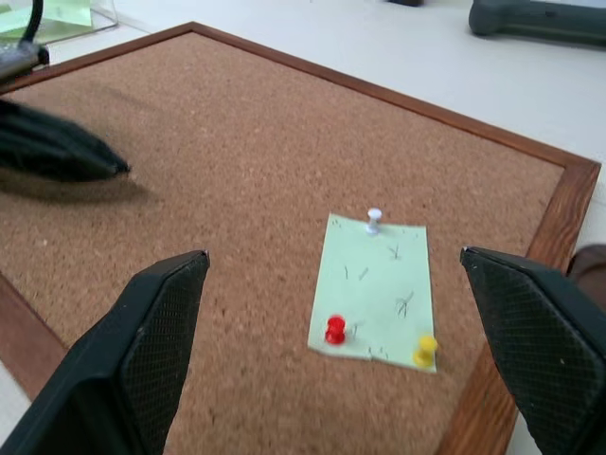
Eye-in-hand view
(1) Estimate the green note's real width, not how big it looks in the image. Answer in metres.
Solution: 0.051 meters
